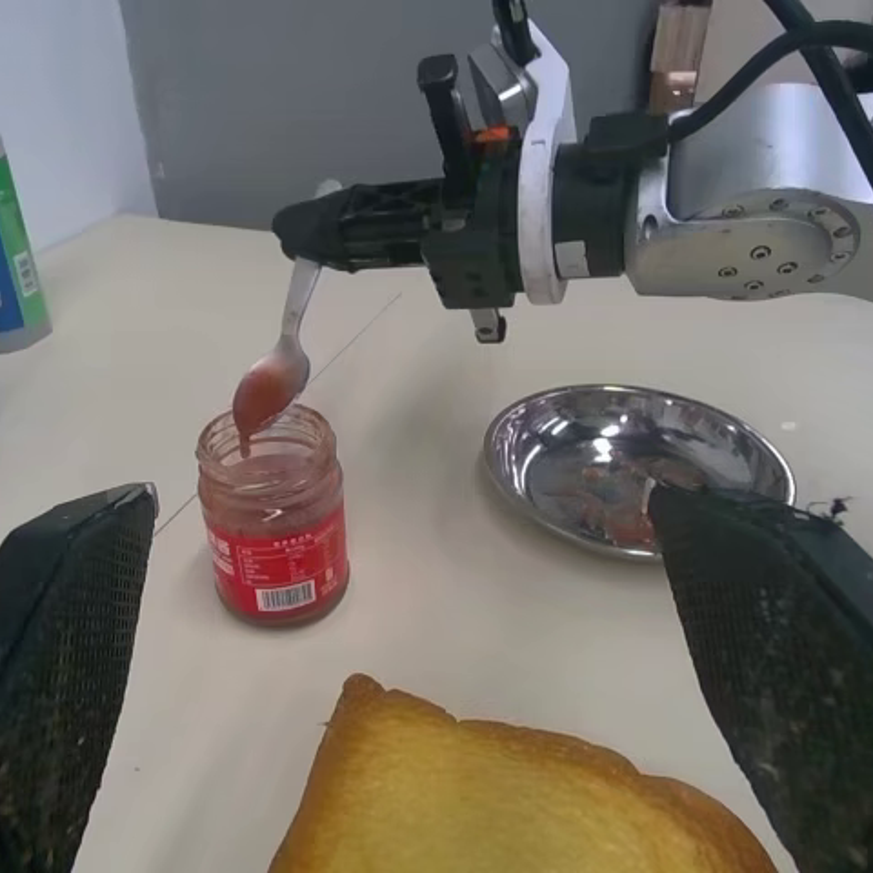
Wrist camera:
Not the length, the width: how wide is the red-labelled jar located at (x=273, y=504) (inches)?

2.1 inches

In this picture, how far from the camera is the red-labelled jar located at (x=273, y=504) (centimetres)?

27.0 centimetres

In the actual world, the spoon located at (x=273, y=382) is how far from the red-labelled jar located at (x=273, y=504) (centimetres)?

5.1 centimetres

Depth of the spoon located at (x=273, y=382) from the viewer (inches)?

11.3 inches

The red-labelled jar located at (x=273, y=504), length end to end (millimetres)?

78 millimetres

